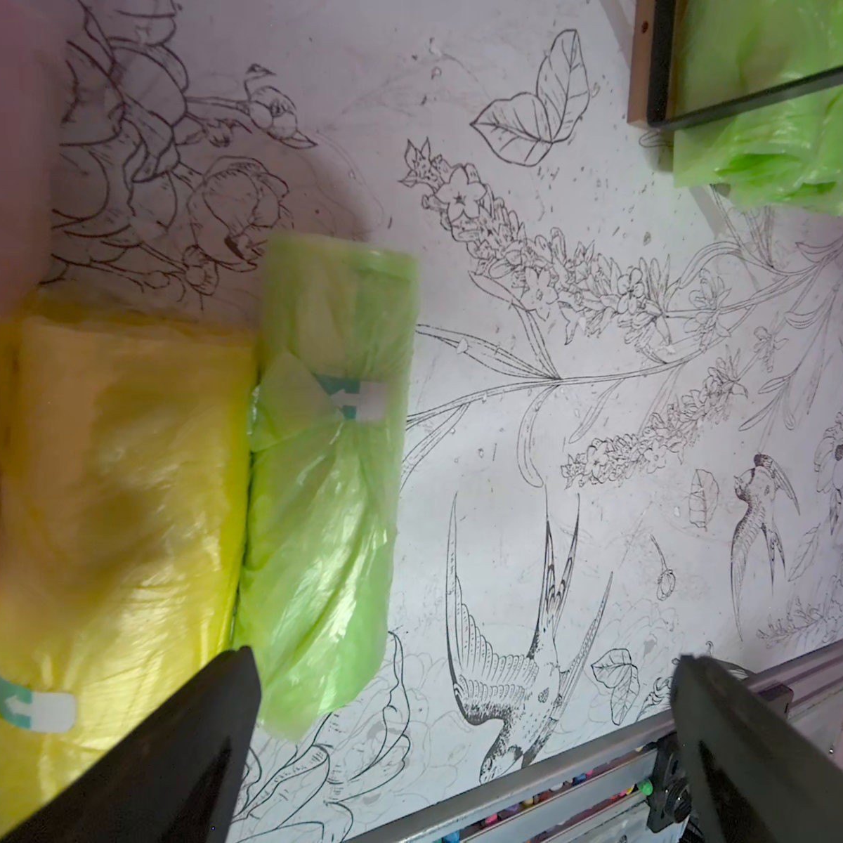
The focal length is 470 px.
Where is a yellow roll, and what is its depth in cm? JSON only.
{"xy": [123, 440], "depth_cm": 10.4}
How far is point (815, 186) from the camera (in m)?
0.23
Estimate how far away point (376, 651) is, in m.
0.16
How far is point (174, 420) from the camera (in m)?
0.11
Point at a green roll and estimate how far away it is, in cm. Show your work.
Location: (338, 293)
Endpoints: (251, 483), (398, 495)
Apparent size = √((398 − 251)² + (495 − 483)²) = 147 px
True size ≈ 4.0 cm
Distance from the camera = focal length × true size ÷ apparent size = 470 × 4.0 ÷ 147 = 12.8 cm
